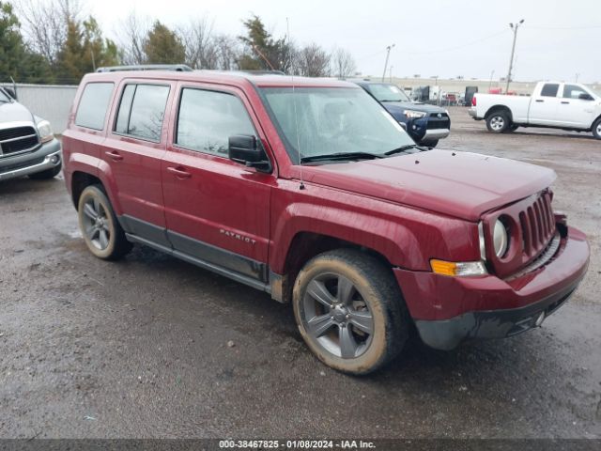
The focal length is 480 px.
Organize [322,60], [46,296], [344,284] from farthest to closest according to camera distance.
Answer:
[322,60] > [46,296] > [344,284]

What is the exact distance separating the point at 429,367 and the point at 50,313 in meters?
3.00

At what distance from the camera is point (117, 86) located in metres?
4.50

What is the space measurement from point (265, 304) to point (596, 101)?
16.3 meters

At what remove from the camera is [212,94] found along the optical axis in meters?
3.67

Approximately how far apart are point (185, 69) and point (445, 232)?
3.06m

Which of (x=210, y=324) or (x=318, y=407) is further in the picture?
(x=210, y=324)

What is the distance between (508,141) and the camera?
15734 mm

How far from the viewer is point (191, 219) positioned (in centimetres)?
380

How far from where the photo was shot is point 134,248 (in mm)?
5438

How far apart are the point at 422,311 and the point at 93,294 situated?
117 inches

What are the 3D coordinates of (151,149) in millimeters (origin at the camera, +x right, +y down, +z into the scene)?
(-1255, -637, 4027)

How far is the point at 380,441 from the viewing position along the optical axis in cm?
254

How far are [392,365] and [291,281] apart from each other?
2.94 ft

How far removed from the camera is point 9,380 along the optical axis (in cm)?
303

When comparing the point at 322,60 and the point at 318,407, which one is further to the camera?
the point at 322,60

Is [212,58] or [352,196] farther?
[212,58]

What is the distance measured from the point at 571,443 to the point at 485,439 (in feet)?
1.43

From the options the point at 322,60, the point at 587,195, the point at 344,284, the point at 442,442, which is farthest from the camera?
the point at 322,60

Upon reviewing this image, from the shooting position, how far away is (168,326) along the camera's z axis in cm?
369

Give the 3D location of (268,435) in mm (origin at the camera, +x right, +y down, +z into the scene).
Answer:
(-175, 1132, 2576)

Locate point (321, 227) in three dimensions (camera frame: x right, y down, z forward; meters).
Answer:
(0.13, 0.01, 2.95)

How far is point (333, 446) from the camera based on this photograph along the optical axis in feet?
8.22
